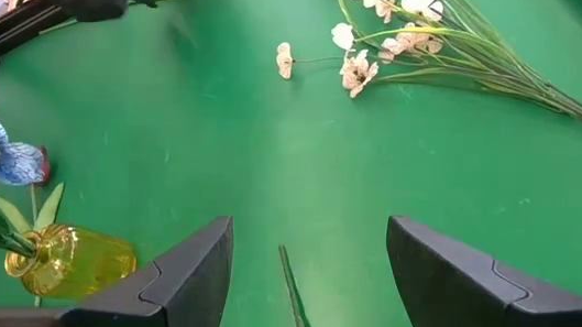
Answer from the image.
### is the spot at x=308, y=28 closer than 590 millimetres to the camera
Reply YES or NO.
YES

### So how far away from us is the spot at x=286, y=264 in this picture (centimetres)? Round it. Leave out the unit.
29

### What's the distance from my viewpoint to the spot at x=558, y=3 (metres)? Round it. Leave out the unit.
0.31

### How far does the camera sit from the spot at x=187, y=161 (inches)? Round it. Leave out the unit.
15

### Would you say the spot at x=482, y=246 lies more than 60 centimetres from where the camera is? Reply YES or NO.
NO

